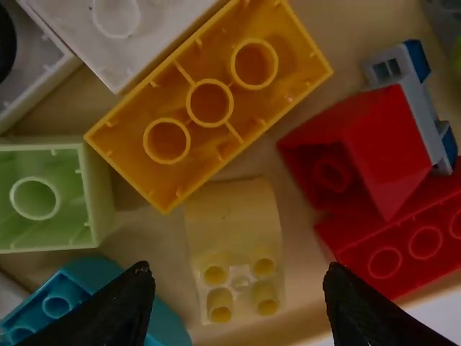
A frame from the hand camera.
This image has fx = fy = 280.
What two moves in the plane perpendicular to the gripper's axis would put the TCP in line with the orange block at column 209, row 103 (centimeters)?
Move 1 cm left and 6 cm up.
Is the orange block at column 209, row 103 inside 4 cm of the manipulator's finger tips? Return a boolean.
false
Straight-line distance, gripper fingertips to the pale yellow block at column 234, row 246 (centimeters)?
It's 1 cm.
